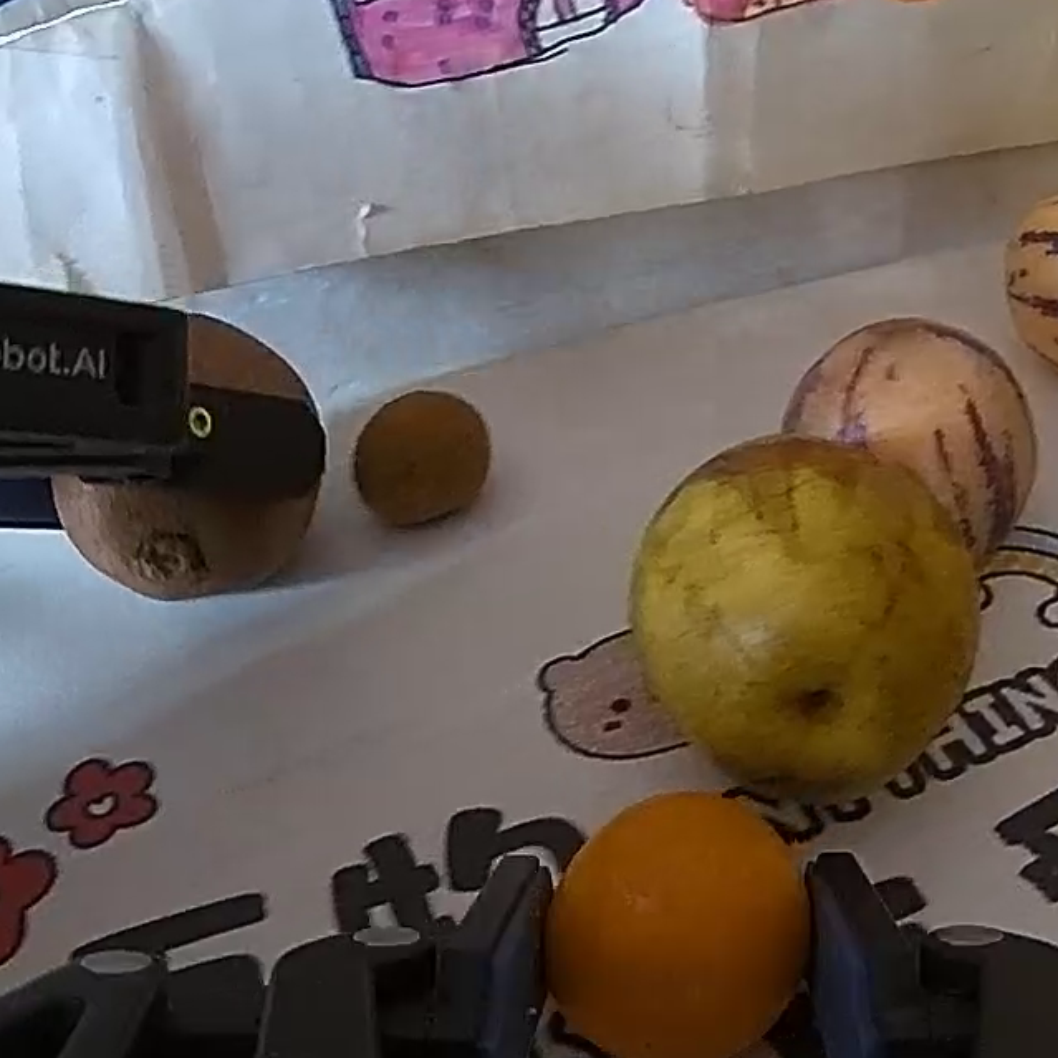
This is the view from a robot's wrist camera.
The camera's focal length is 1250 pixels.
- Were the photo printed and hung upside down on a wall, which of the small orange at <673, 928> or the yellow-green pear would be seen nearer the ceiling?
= the small orange
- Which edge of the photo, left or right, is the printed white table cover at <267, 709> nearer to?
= left
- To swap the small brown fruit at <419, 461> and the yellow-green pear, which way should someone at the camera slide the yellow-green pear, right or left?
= left
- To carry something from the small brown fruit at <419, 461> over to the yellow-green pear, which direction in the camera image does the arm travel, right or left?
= right
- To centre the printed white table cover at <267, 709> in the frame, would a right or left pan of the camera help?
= left
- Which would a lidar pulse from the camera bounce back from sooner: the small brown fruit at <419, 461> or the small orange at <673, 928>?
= the small orange
